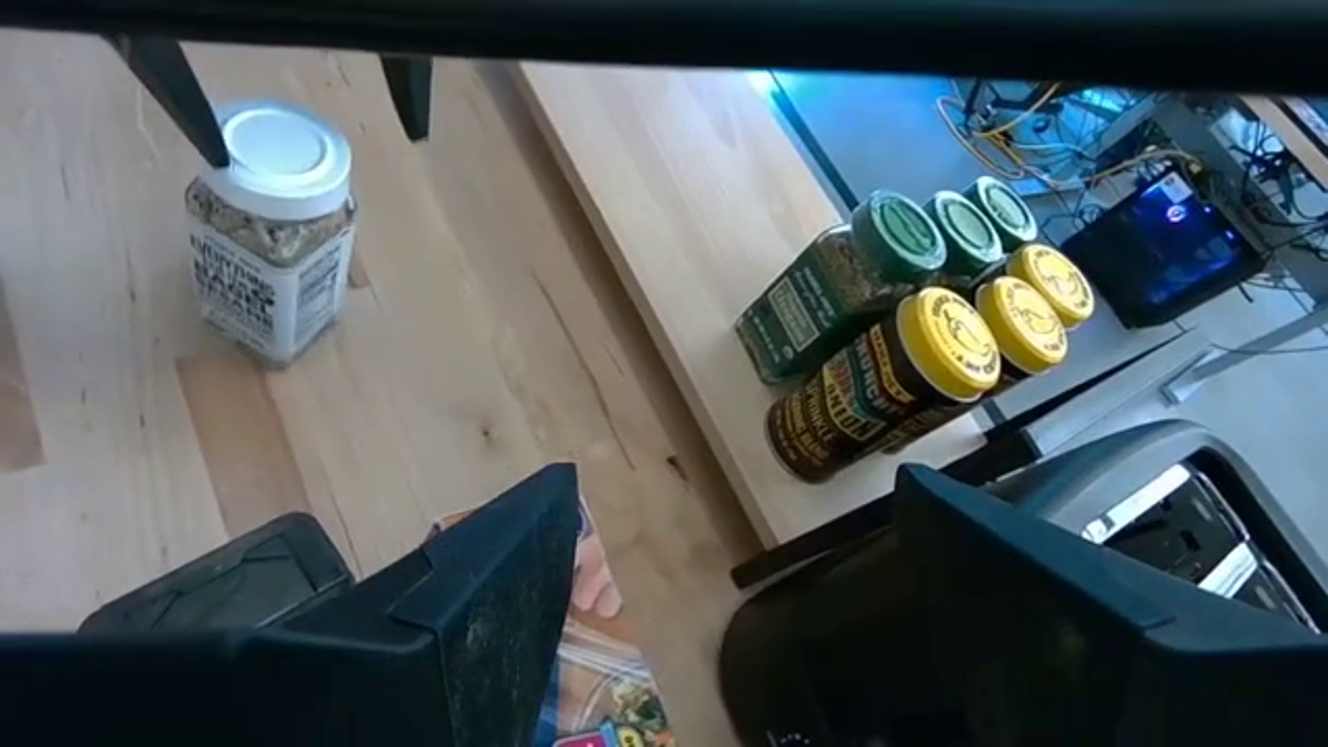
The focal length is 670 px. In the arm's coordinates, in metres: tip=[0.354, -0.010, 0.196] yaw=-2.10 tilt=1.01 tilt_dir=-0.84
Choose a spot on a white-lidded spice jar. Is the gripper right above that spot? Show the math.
White-lidded spice jar: at (270, 206)
Going straight down, the gripper lands at: (466, 681)
Offset right in the image ≈ -0.106 m
Offset up in the image ≈ 0.120 m
Image right, in the arm's axes = (cos(yaw), sin(yaw)) = (cos(-2.10), sin(-2.10)) = (-0.505, -0.863)
Image up, in the arm's axes = (-sin(yaw), cos(yaw)) = (0.863, -0.505)
Move = offset right * image right + offset up * image up = -0.106 * (-0.505, -0.863) + 0.120 * (0.863, -0.505) = (0.157, 0.031) m
Target = tip + move = (0.354, -0.010) + (0.157, 0.031) = (0.511, 0.021) m
Length of the move = sqrt(0.157^2 + 0.031^2) = 0.160 m
Lined up (within 0.02 m)? 0.160 >= 0.02, so no
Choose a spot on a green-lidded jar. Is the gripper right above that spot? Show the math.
Green-lidded jar: at (874, 258)
Going straight down, the gripper lands at: (466, 681)
Offset right in the image ≈ 0.122 m
Offset up in the image ≈ 0.162 m
Image right, in the arm's axes = (cos(yaw), sin(yaw)) = (cos(-2.10), sin(-2.10)) = (-0.505, -0.863)
Image up, in the arm's axes = (-sin(yaw), cos(yaw)) = (0.863, -0.505)
Move = offset right * image right + offset up * image up = 0.122 * (-0.505, -0.863) + 0.162 * (0.863, -0.505) = (0.078, -0.187) m
Target = tip + move = (0.354, -0.010) + (0.078, -0.187) = (0.432, -0.197) m
Length of the move = sqrt(0.078^2 + (-0.187)^2) = 0.203 m
Lined up (within 0.02 m)? 0.203 >= 0.02, so no
